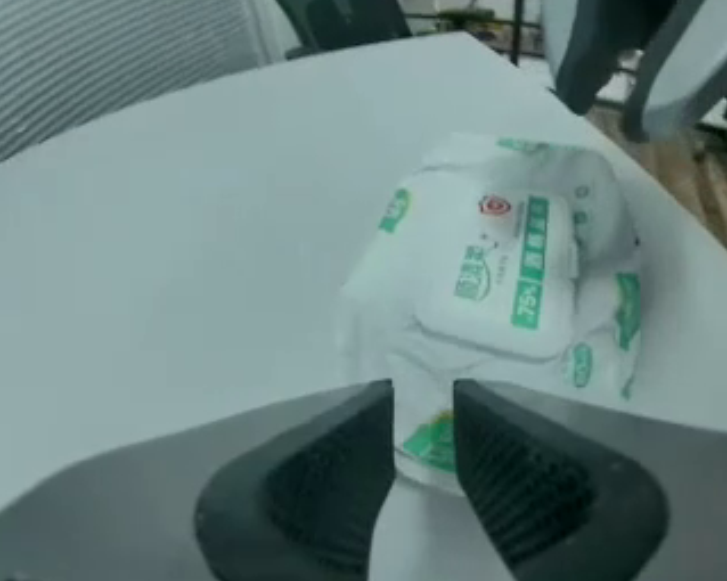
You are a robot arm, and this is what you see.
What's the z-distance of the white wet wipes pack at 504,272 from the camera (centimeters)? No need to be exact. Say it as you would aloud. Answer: fourteen centimetres
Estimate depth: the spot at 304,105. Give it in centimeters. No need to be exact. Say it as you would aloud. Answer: thirty-three centimetres
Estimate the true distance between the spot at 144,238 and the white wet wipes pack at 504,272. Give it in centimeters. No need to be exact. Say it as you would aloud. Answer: twenty-six centimetres
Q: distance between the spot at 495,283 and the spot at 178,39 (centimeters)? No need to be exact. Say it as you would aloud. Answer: one hundred thirteen centimetres
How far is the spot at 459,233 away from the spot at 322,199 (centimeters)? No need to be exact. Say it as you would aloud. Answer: twelve centimetres
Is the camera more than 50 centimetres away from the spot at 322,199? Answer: no
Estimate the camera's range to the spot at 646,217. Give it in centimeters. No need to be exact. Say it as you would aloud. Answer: eighteen centimetres
